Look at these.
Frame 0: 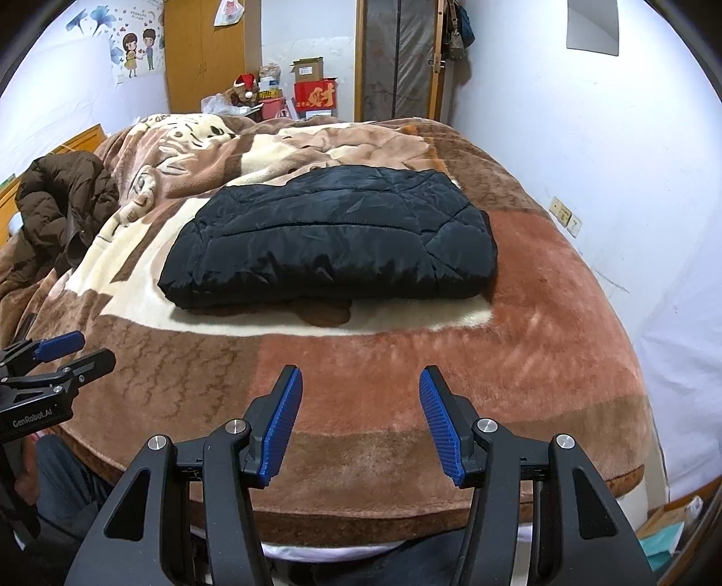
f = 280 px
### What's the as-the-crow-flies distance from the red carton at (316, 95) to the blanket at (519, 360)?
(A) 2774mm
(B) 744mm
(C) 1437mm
(A)

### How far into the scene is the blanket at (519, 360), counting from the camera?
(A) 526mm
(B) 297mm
(B)

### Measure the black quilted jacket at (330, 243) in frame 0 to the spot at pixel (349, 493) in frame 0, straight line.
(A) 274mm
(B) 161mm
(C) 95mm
(A)

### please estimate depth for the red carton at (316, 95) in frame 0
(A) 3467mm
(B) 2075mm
(B)

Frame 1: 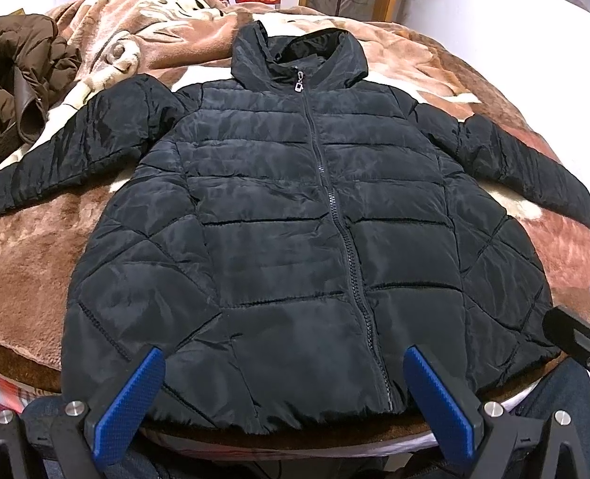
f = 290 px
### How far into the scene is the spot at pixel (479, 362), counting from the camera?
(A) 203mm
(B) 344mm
(A)

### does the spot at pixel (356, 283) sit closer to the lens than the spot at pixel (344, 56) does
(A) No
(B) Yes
(B)

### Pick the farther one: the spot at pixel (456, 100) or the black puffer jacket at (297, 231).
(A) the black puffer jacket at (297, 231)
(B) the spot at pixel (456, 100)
(B)

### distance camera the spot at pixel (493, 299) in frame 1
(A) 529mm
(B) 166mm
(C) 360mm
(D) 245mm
(D)

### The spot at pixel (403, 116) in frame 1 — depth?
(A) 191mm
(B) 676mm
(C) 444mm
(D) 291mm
(C)

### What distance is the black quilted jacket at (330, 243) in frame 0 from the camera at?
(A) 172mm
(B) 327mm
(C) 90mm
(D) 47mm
(B)

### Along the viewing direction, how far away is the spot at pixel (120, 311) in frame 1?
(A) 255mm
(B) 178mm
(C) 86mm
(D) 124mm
(B)

